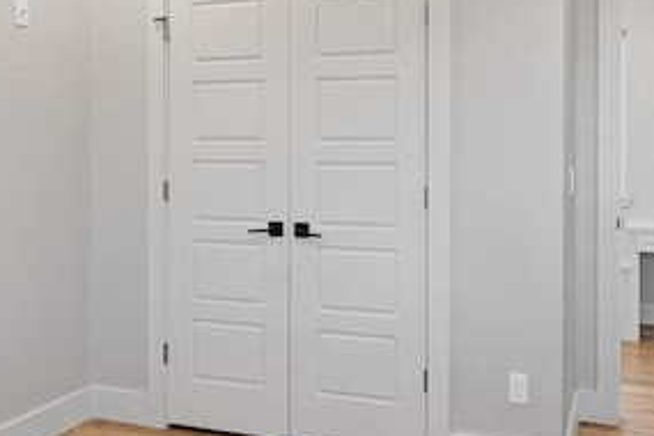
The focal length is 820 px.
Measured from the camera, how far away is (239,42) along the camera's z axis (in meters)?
3.61

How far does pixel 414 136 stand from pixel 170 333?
1.47 meters

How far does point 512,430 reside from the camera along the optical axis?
334 cm

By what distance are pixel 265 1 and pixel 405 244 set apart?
1224 millimetres

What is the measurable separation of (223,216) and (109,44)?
101cm

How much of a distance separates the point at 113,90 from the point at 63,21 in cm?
39

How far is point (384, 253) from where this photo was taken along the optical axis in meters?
3.49

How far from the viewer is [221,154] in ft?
12.1

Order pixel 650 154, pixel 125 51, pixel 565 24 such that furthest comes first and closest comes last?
1. pixel 650 154
2. pixel 125 51
3. pixel 565 24

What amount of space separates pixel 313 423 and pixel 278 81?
4.92 feet

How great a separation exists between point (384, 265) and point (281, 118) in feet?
2.55

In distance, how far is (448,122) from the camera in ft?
10.9

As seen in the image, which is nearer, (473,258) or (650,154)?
(473,258)

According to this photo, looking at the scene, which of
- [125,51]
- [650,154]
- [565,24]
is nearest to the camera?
[565,24]

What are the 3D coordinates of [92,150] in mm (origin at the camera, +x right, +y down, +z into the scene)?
(-1126, -330, 3904)

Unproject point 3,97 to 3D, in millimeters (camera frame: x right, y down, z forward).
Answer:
(-1341, -501, 3333)

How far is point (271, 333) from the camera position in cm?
369

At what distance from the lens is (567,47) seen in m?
3.26

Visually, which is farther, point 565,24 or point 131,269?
point 131,269

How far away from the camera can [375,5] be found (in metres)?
3.40

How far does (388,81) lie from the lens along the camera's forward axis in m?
3.40

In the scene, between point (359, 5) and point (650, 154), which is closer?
point (359, 5)

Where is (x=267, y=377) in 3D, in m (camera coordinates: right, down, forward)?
(-0.27, 0.70, 3.72)
